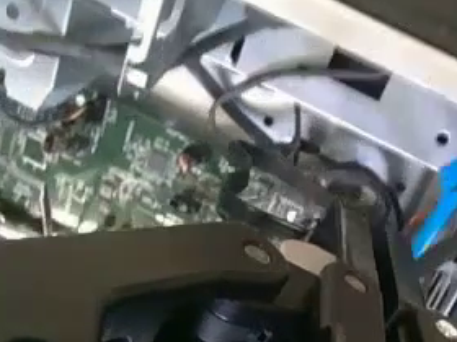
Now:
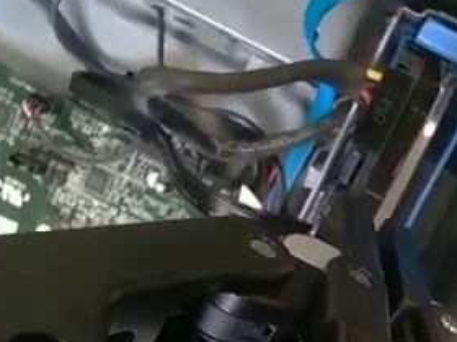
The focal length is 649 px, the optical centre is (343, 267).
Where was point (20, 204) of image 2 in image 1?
hidden
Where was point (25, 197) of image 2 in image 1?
hidden
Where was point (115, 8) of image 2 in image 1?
hidden
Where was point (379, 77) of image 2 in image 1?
out of view
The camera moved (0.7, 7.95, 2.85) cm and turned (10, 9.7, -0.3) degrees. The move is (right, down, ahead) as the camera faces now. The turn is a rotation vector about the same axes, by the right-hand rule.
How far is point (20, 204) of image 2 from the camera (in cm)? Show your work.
Same point in image 1: hidden, so can't triangulate
Estimated depth ≈ 33.2 cm
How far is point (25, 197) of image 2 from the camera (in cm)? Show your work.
Same point in image 1: hidden, so can't triangulate
Estimated depth ≈ 33.1 cm
